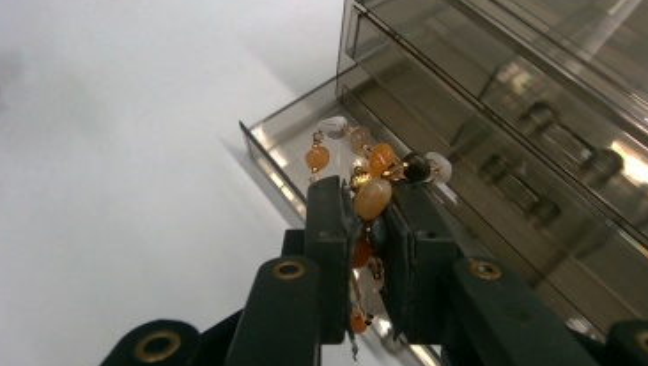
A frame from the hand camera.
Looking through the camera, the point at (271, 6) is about 28.8 cm away.
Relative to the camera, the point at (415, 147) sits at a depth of 20.6 cm.
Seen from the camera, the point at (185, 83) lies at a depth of 24.8 cm.
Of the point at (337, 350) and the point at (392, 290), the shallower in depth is the point at (392, 290).
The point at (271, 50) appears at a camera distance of 26.6 cm.
